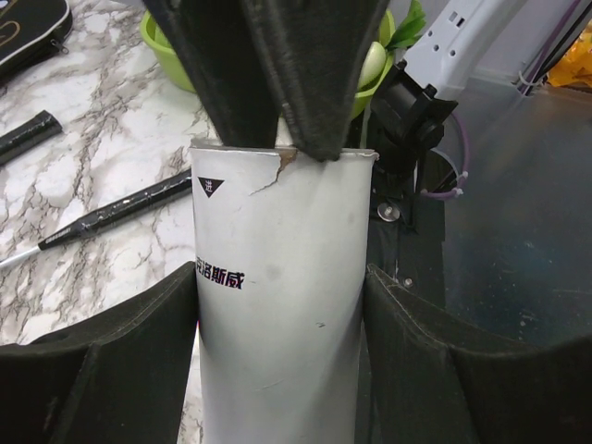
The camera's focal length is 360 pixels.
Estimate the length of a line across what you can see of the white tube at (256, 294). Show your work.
True size ≈ 5.5 cm
Edges: (199, 294), (359, 294)
Size in pixels = 359 - 199 = 160 px
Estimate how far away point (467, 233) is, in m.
0.48
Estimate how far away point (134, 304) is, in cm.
9.9
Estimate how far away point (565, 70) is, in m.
0.65
